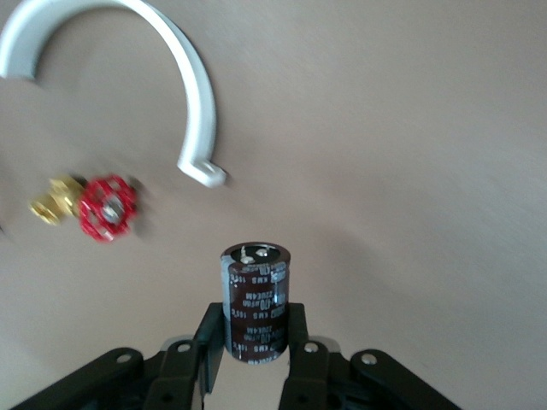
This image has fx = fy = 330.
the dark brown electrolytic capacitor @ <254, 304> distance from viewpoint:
14 centimeters.
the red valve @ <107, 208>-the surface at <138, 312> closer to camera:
The red valve @ <107, 208>.
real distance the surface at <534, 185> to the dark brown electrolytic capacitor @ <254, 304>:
21 centimeters.
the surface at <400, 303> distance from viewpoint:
26 centimeters.
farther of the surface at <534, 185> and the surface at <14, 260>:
The surface at <14, 260>.
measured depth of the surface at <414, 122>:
22 centimeters.
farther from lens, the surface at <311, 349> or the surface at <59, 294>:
The surface at <59, 294>.
